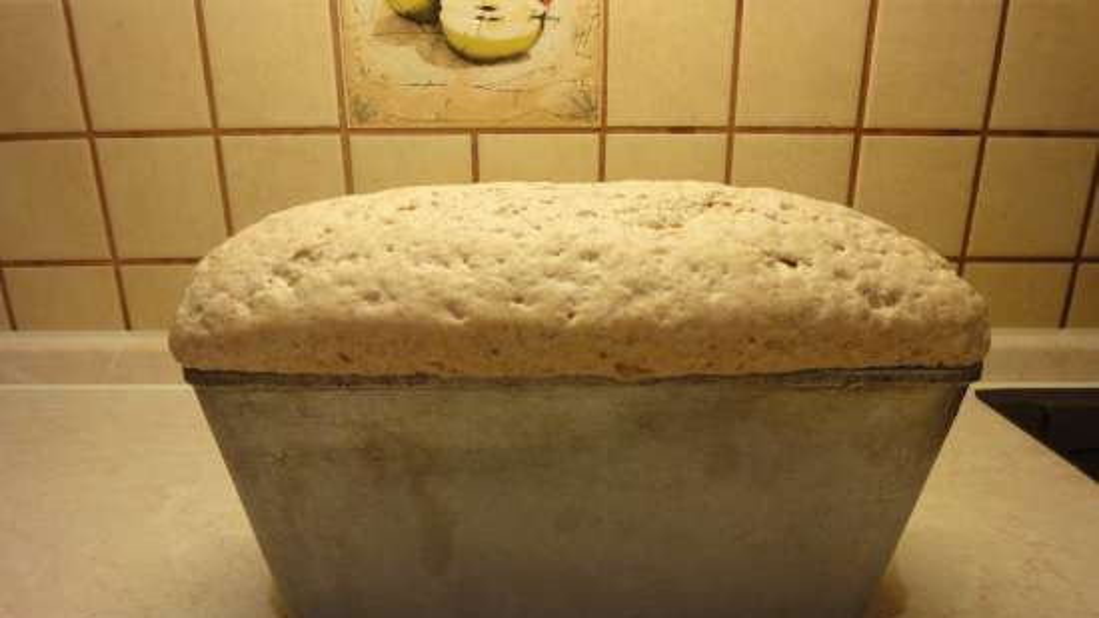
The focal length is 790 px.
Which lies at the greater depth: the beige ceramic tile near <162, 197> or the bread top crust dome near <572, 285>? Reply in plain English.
That's the beige ceramic tile.
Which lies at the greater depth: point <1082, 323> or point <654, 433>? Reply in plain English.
That's point <1082, 323>.
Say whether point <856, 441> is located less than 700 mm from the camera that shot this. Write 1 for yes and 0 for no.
1
